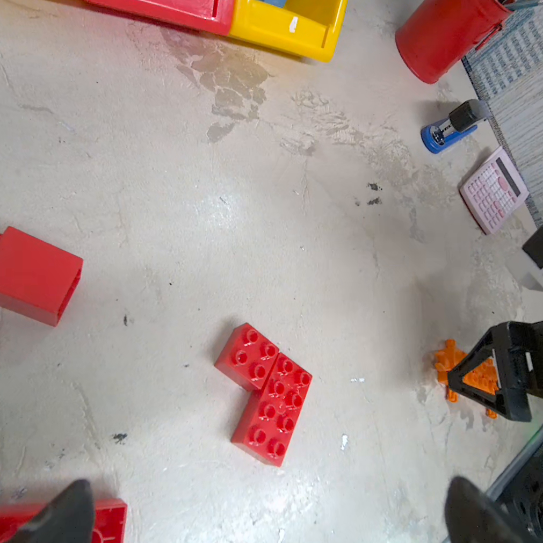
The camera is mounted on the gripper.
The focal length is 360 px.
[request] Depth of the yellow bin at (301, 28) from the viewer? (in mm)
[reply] 345mm
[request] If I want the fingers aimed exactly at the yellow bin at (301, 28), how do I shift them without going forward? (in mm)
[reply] Right: 37mm; up: 140mm
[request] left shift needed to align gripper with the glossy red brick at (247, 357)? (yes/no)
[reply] Yes
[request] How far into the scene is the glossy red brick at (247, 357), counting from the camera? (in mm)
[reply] 240mm
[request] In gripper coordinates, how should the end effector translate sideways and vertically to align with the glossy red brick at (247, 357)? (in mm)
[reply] Left: 11mm; down: 59mm
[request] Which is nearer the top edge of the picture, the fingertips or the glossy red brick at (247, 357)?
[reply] The glossy red brick at (247, 357)
